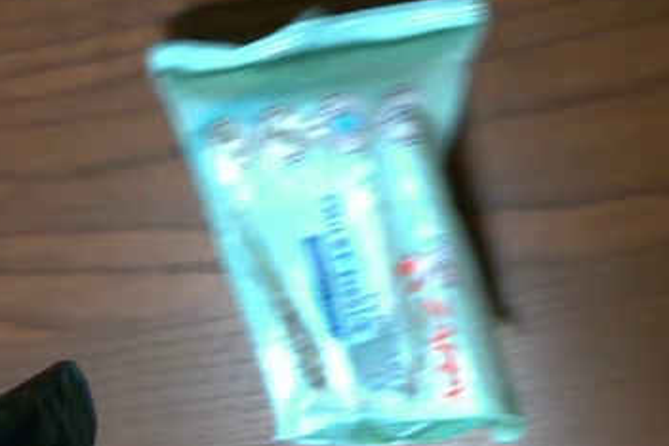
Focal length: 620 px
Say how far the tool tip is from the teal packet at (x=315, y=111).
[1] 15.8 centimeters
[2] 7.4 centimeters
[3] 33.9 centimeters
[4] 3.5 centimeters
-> [2] 7.4 centimeters
